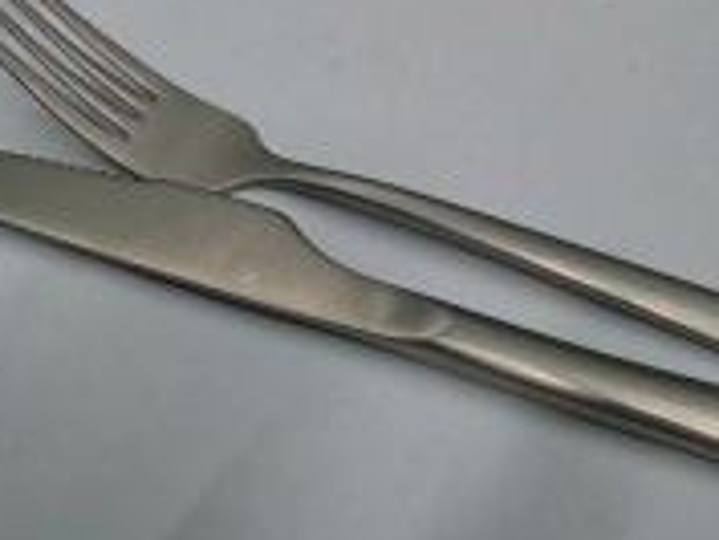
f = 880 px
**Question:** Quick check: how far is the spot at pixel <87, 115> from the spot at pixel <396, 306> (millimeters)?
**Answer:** 72 millimeters

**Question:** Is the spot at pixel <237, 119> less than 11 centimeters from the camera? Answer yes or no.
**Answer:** no

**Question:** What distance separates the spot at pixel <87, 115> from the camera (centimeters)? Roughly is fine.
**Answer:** 17 centimeters

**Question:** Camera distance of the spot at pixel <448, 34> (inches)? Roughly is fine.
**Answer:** 8 inches

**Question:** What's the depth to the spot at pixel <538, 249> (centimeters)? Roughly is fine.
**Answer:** 17 centimeters

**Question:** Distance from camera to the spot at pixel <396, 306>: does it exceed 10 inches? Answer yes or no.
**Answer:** no

